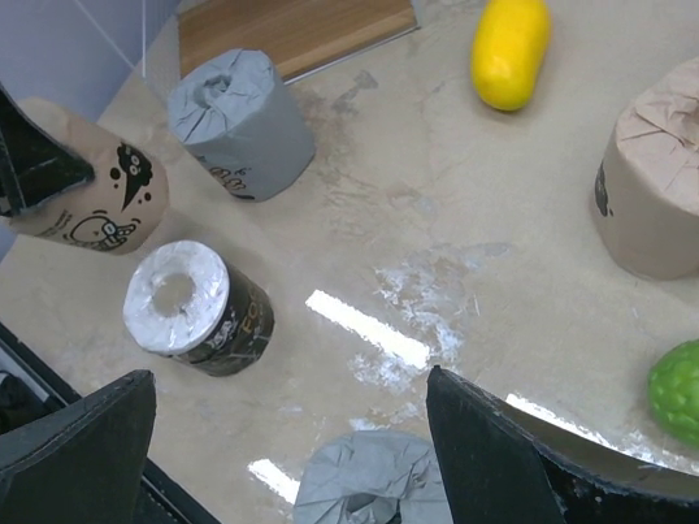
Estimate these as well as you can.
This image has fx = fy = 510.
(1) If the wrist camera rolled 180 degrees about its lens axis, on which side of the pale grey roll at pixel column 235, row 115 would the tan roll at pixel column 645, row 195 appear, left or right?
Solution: left
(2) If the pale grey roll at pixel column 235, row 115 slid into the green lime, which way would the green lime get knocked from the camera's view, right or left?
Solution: right
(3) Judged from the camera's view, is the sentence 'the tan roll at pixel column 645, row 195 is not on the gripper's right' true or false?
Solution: false
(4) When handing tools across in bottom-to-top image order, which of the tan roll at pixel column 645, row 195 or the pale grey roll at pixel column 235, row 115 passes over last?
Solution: the pale grey roll
